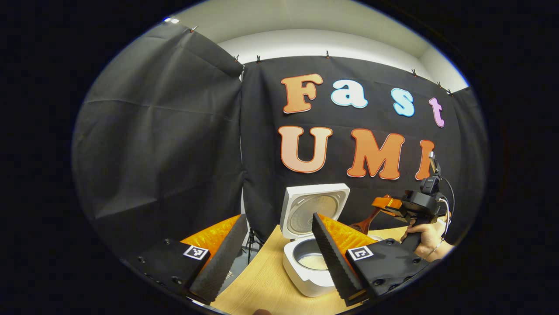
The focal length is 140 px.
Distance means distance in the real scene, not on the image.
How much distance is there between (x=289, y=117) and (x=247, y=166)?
456 mm

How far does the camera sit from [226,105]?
768 mm

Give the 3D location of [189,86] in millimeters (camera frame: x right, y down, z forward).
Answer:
(-427, -385, 475)

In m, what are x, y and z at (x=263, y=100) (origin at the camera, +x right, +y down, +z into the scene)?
(-0.114, -0.456, 0.892)

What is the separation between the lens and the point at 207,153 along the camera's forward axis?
643 millimetres

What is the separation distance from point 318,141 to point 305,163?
0.17 metres

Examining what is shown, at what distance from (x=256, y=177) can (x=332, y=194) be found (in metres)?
0.62

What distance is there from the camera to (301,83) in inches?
31.17

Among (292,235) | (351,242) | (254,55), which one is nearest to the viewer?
(351,242)

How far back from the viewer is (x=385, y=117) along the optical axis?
0.64m

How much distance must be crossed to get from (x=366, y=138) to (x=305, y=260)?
77.4 cm

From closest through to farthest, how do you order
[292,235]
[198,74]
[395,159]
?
[292,235] → [198,74] → [395,159]

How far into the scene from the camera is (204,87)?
56.6cm

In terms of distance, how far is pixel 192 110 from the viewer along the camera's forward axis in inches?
20.76

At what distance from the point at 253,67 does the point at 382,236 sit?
5.374 feet

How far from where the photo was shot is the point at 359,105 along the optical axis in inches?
27.13

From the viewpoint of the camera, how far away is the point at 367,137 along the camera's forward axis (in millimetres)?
682

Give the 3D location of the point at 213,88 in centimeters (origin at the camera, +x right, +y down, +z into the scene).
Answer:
(-37.8, -45.1, 63.6)

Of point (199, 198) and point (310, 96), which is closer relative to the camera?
point (199, 198)

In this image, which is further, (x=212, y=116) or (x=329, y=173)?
(x=329, y=173)

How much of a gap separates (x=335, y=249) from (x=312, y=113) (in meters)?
0.82

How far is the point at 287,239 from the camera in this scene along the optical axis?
2.132 ft
